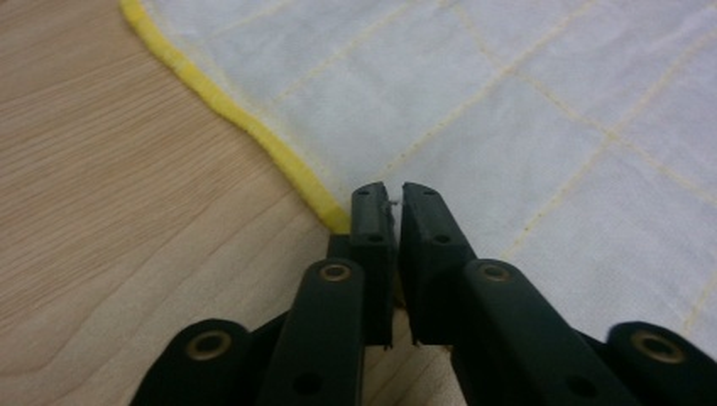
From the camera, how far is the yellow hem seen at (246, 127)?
roughly 0.133 m
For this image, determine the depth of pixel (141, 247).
roughly 0.113 m
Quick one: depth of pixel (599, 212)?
roughly 0.120 m
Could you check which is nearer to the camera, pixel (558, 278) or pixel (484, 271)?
pixel (484, 271)
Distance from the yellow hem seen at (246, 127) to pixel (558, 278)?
roughly 0.115 m
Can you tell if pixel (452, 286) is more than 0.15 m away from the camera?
no
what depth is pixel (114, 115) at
roughly 0.135 m
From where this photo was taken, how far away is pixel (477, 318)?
roughly 0.063 m
